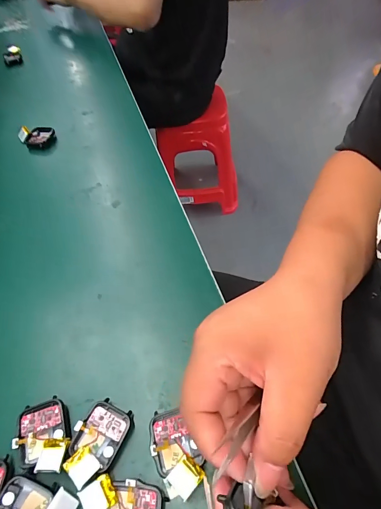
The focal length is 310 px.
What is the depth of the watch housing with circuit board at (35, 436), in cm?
24.2
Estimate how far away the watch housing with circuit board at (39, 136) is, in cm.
50.5
